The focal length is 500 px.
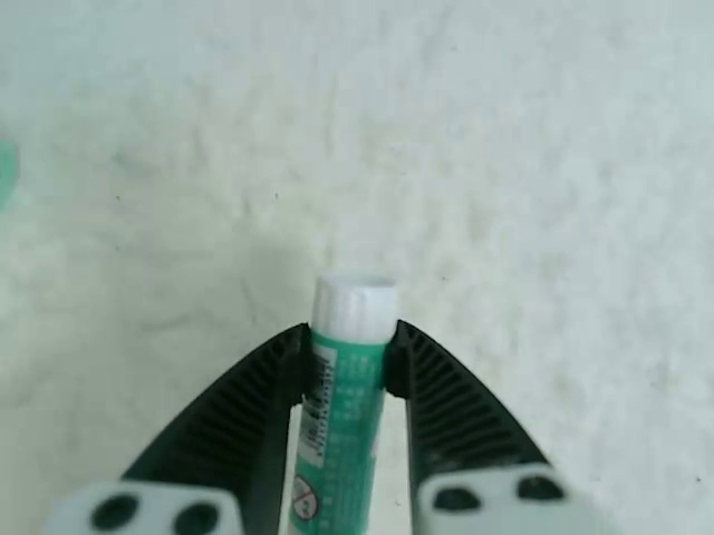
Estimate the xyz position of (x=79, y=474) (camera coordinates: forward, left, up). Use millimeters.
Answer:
(184, 105, -76)

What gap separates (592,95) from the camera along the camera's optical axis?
22.0 centimetres

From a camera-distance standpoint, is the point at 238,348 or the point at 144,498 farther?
the point at 238,348

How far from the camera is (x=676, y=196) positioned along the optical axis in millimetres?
209

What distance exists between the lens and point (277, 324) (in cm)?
19.8

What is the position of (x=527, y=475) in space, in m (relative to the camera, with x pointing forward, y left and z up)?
(0.079, -0.025, -0.033)

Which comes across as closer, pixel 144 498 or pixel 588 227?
pixel 144 498

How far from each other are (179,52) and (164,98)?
0.078 ft

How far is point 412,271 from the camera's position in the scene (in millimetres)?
203

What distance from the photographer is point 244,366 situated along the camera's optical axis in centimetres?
11.5

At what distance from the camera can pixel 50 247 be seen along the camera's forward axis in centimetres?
20.8

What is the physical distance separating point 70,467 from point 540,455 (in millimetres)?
175

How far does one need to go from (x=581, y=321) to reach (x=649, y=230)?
0.049m

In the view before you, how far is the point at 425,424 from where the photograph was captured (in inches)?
3.83

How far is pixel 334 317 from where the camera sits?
0.124 metres

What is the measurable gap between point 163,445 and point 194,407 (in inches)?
0.46

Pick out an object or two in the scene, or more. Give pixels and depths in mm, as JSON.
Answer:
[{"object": "glue stick", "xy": [340, 385], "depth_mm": 124}]

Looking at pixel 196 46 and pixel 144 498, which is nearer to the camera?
pixel 144 498
